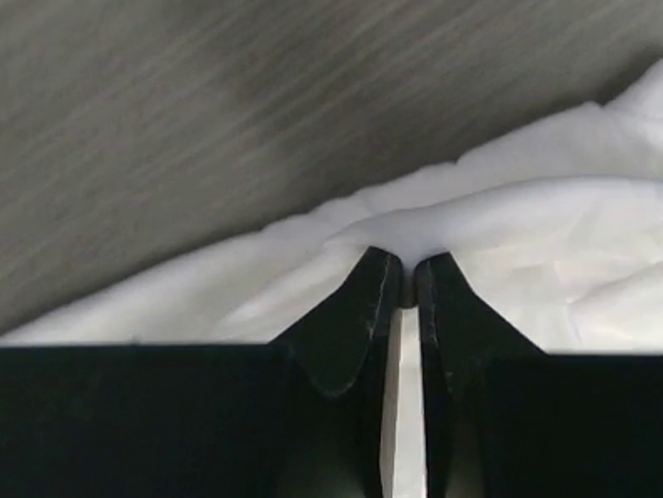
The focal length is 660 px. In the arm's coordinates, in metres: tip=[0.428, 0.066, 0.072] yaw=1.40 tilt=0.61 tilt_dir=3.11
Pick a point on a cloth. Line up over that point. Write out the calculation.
Cloth: at (588, 223)
Spot straight below the gripper: (427, 200)
Error right in the image ≈ 0.043 m
Error up in the image ≈ 0.003 m
Image right, in the arm's axes = (cos(yaw), sin(yaw)) = (cos(1.40), sin(1.40)) = (0.170, 0.985)
Image up, in the arm's axes = (-sin(yaw), cos(yaw)) = (-0.985, 0.170)
Move = error right · image right + error up · image up = 0.043 · (0.170, 0.985) + 0.003 · (-0.985, 0.170) = (0.004, 0.043) m
Goal = tip + move = (0.428, 0.066) + (0.004, 0.043) = (0.432, 0.109) m
Distance to move = √(0.004² + 0.043²) = 0.043 m
Lined up already (within 0.02 m)? 0.043 ≥ 0.02, so no
